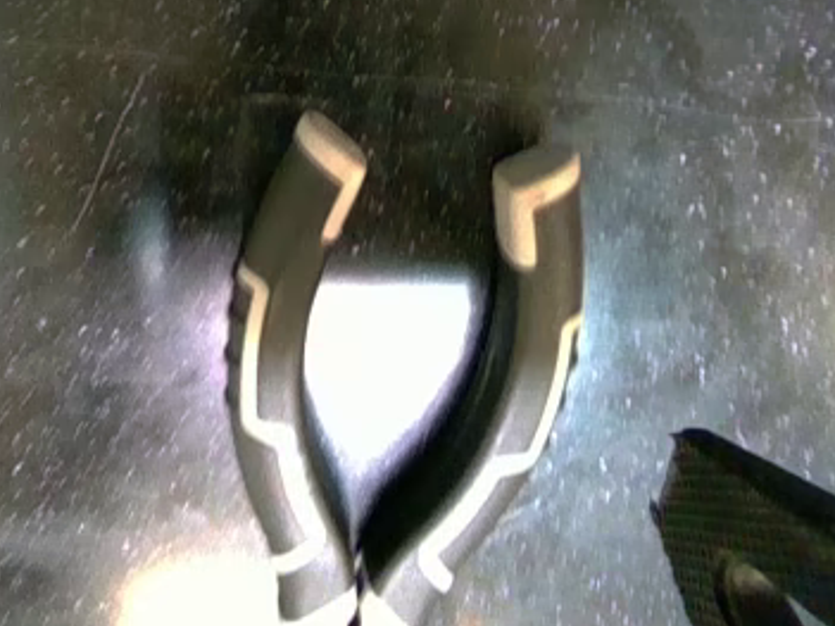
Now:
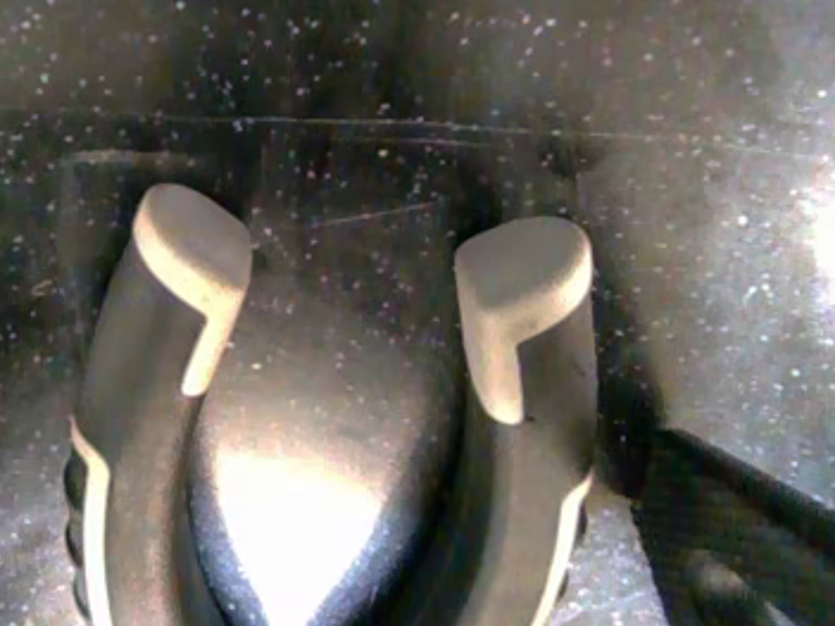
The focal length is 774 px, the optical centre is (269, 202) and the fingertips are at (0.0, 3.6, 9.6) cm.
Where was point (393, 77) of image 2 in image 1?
[456, 52]
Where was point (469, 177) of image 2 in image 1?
[502, 120]
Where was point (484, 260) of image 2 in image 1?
[511, 165]
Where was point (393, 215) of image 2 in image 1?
[453, 144]
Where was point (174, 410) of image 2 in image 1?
[316, 252]
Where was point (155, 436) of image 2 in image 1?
[302, 270]
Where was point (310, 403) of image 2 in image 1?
[391, 276]
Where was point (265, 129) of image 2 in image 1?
[373, 83]
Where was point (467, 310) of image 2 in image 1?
[500, 194]
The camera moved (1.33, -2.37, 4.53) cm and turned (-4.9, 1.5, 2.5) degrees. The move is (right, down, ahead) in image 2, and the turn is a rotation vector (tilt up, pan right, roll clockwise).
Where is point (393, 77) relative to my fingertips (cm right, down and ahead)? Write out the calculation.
In image 1: (456, 52)
Lens distortion: small
With the camera's turn undone = (456, 52) rotated by (4.9, -1.5, -2.5) degrees = (430, -25)
Disparity in y = -25 − 77 = -102 px
Pixels from centre = -25 − 202 = -227 px
Depth = (focal length × move down − pixels from centre × move ahead) ÷ disparity = (774 × (-2.37) − (-227) × 4.53) ÷ (-102) = (-1834.38 − (-1028.31)) ÷ (-102) = -806.07 ÷ (-102) = 7.9 cm
Right of the camera = (x − centre x) × depth ÷ focal length = (393 − 269) × 7.9 ÷ 774 = 1.3 cm
Down from the camera = (y − centre y) × depth ÷ focal length = (77 − 202) × 7.9 ÷ 774 = -1.3 cm
From the fingertips = (right, down, depth) − fingertips = (1.3, -1.3, 7.9) − (0.0, 3.6, 9.6) = (1.3, -4.9, -1.7) cm
Between the fingers? no
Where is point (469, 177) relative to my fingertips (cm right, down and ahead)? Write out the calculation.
In image 1: (502, 120)
Lens distortion: small
With the camera's turn undone = (502, 120) rotated by (4.9, -1.5, -2.5) degrees = (478, 43)
Disparity in y = 43 − 177 = -134 px
Pixels from centre = 43 − 202 = -159 px
Depth = (focal length × move down − pixels from centre × move ahead) ÷ disparity = (774 × (-2.37) − (-159) × 4.53) ÷ (-134) = (-1834.38 − (-720.27)) ÷ (-134) = -1114.11 ÷ (-134) = 8.3 cm
Right of the camera = (x − centre x) × depth ÷ focal length = (469 − 269) × 8.3 ÷ 774 = 2.1 cm
Down from the camera = (y − centre y) × depth ÷ focal length = (177 − 202) × 8.3 ÷ 774 = -0.3 cm
From the fingertips = (right, down, depth) − fingertips = (2.1, -0.3, 8.3) − (0.0, 3.6, 9.6) = (2.1, -3.9, -1.3) cm
Between the fingers? no
